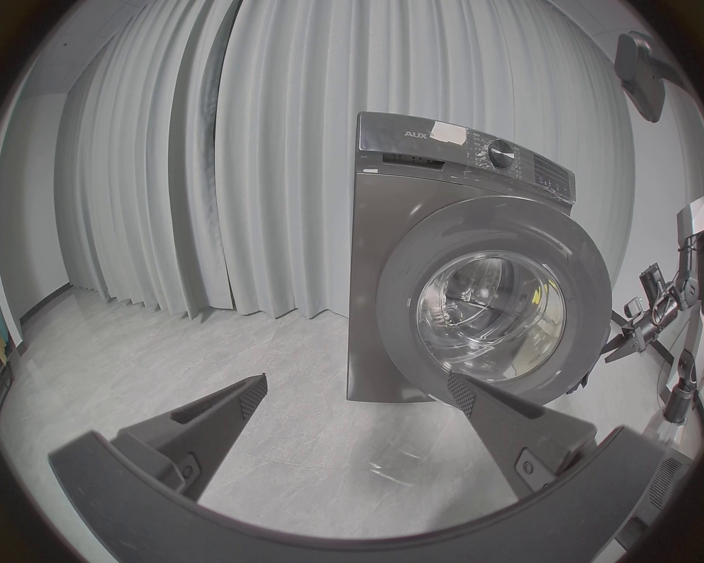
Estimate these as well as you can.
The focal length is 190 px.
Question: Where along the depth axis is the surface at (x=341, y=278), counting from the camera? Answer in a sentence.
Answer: The distance from the camera to the surface at (x=341, y=278) is 95.6 cm.

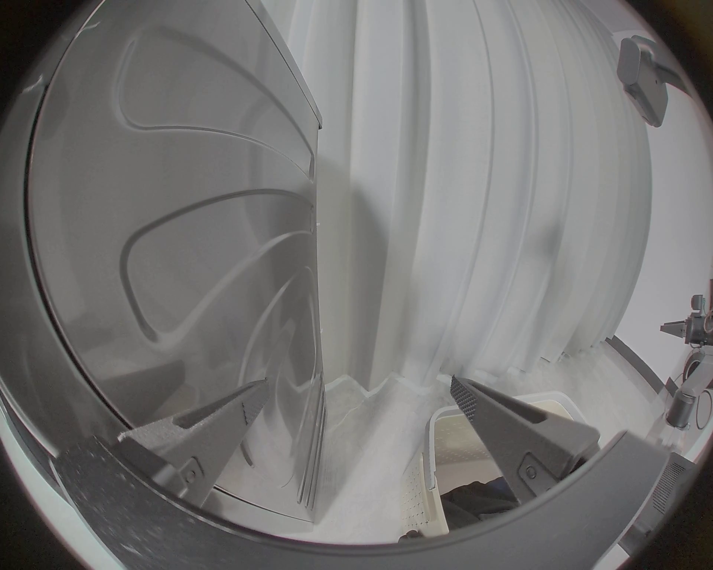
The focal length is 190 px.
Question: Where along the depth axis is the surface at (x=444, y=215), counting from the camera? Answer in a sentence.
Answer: The distance from the camera to the surface at (x=444, y=215) is 49.4 cm.

